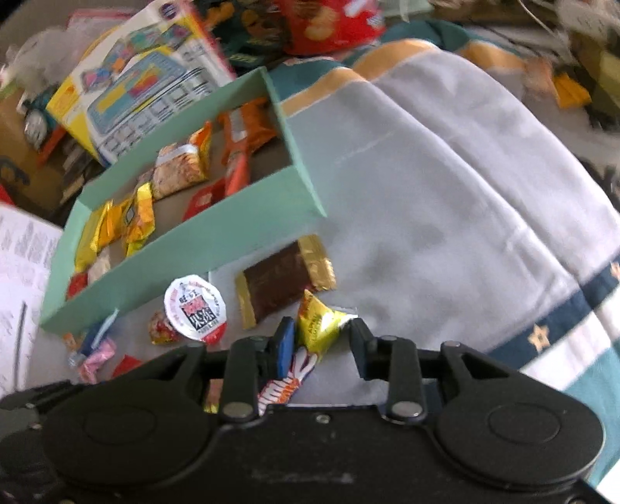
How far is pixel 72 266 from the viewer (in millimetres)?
315

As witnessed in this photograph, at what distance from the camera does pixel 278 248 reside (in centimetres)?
22.1

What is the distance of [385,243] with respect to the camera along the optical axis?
0.191 meters

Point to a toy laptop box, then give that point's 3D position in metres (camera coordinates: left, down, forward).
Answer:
(143, 88), at (0.289, -0.273, 0.346)

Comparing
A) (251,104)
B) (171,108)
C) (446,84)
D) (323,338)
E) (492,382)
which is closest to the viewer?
(492,382)

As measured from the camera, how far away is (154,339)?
206 mm

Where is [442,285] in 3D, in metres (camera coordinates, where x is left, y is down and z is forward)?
(-0.073, 0.018, 0.164)

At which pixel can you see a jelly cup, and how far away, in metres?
(196, 307), 0.193 metres

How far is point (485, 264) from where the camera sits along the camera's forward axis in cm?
16.0

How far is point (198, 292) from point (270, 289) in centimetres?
5.6

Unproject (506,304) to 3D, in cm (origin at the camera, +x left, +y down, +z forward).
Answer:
(-10.9, 2.8, 14.3)

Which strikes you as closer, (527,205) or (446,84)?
(527,205)

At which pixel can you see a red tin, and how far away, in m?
[329, 21], 0.323 m

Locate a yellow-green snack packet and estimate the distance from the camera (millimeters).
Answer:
[319, 329], 140 millimeters

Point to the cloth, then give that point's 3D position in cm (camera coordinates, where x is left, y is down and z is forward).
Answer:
(445,193), at (-9.1, -4.6, 19.5)

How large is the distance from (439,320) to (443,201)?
8.7cm

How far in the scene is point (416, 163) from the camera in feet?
0.709

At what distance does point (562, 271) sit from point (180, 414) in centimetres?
20.8

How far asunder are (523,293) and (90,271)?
436 millimetres

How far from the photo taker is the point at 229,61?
426 millimetres

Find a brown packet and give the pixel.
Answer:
(278, 281)

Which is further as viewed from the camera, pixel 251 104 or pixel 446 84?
pixel 251 104

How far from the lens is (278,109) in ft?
0.732
